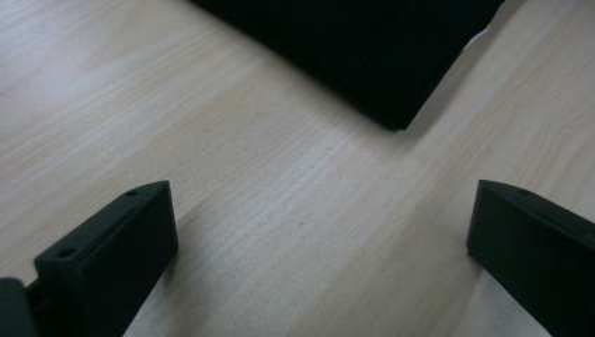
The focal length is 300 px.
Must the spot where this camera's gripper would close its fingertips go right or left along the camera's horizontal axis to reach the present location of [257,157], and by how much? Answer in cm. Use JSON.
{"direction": "left", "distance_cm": 2.5}

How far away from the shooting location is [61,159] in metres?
0.11

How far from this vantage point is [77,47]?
13.8cm

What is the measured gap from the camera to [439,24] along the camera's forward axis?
0.13 meters

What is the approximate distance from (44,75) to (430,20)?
0.17 metres

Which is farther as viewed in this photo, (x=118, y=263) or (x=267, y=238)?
(x=267, y=238)

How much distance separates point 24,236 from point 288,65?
0.375 ft

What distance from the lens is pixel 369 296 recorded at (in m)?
0.09

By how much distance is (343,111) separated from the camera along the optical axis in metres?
0.12

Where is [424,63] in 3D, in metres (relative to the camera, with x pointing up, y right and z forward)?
(0.041, 0.051, 0.120)

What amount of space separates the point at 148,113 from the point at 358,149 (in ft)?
0.28

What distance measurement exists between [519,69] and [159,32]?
16.6 centimetres

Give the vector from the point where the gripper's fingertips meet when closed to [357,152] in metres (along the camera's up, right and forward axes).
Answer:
(0.012, 0.012, 0.001)

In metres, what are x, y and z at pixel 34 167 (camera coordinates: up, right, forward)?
(0.000, -0.095, 0.109)

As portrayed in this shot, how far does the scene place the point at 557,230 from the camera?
0.06m

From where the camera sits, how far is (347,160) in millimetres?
112

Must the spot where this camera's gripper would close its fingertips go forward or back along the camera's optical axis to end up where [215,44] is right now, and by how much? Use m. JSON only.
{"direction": "forward", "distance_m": 0.027}

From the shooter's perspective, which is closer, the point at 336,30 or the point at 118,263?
the point at 118,263

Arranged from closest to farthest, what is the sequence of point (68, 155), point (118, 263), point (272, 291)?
point (118, 263) < point (272, 291) < point (68, 155)

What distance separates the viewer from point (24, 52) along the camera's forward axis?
13.6cm

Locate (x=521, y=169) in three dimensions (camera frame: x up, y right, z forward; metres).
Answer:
(0.000, 0.083, 0.111)

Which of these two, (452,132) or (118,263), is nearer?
(118,263)

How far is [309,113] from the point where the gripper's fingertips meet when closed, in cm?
3.1

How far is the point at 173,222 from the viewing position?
82 mm

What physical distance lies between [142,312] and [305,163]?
0.07 metres

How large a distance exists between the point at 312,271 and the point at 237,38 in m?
0.11

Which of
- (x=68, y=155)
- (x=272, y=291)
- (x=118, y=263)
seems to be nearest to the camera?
(x=118, y=263)
